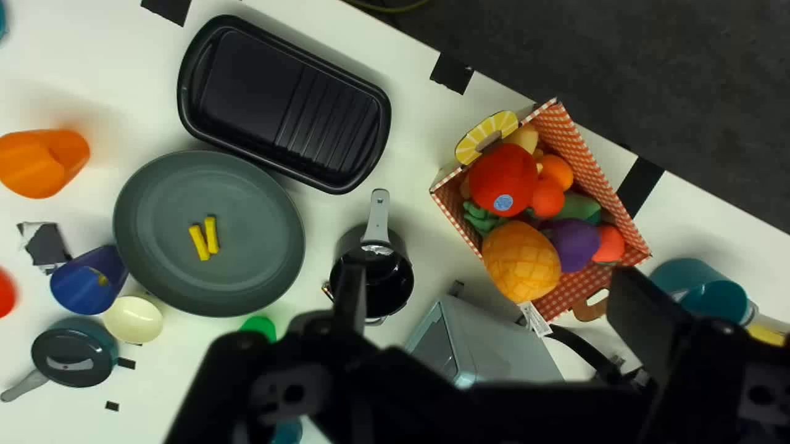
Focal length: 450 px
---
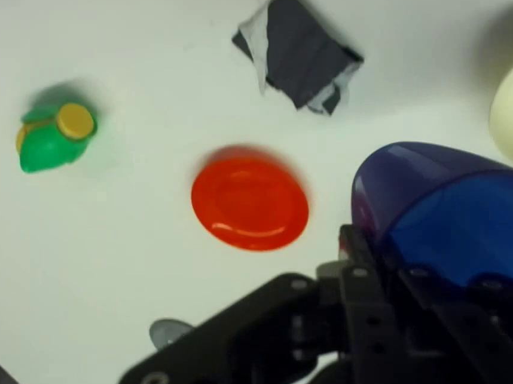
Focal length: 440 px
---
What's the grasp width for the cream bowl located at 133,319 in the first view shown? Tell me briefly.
About 8.3cm.

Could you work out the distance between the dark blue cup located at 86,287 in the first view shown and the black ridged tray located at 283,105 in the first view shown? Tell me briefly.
Approximately 34.7cm.

